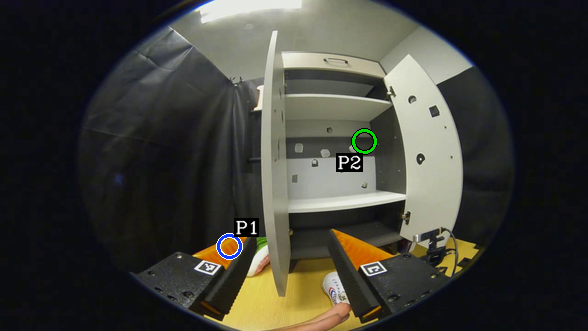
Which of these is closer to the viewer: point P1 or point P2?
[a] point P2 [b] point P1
b
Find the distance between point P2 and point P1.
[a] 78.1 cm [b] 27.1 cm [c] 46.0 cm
a
